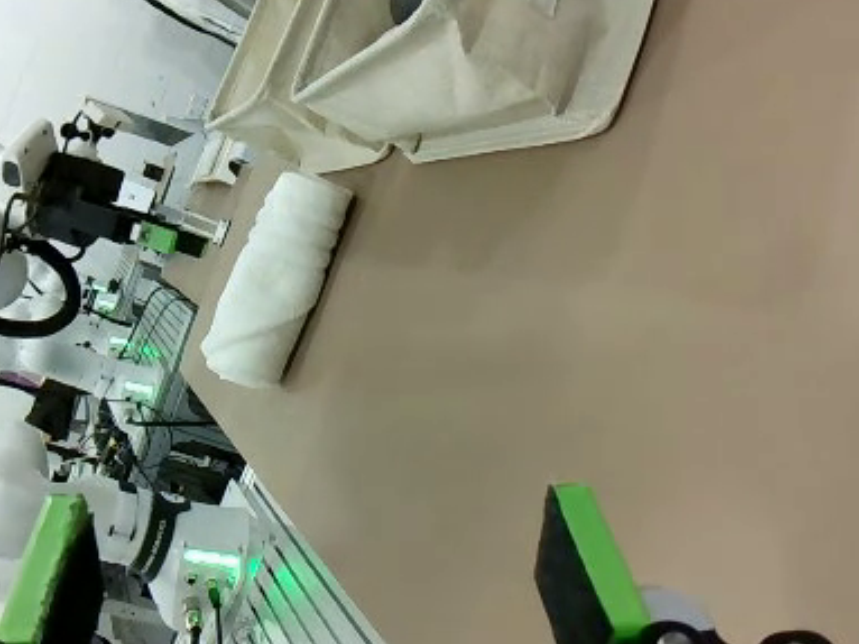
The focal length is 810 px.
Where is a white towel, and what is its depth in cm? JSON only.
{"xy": [279, 272], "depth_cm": 74.8}
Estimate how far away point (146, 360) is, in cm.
255.6
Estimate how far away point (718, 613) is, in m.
0.263
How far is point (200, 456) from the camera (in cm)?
219.3
